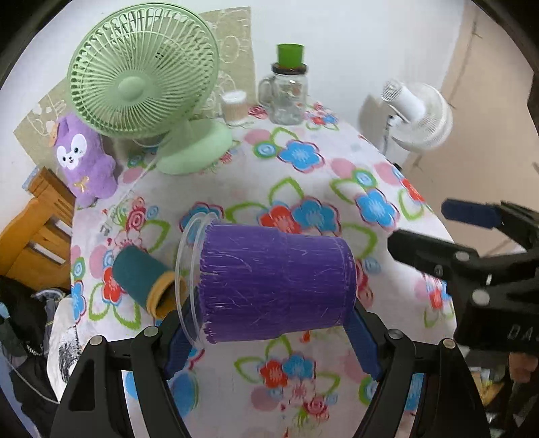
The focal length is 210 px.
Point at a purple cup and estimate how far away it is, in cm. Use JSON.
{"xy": [275, 283], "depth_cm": 8.3}
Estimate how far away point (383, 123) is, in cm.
78.6
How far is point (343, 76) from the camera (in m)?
0.494
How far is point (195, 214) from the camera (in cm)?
32.0
